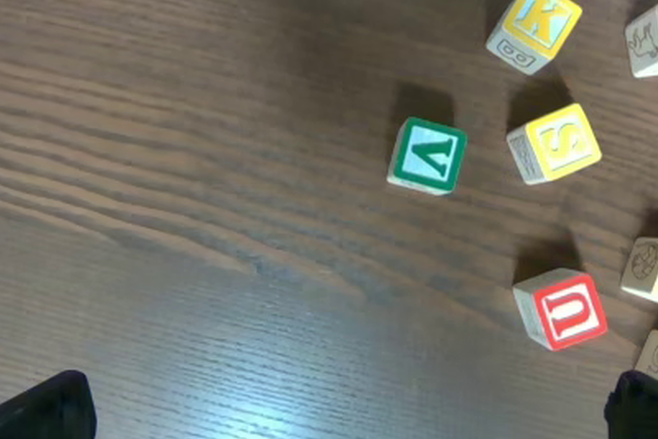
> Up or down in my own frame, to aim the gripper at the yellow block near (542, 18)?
Up.
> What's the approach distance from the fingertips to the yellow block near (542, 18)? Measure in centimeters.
About 20.6 centimeters.
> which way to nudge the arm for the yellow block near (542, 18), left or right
Right.
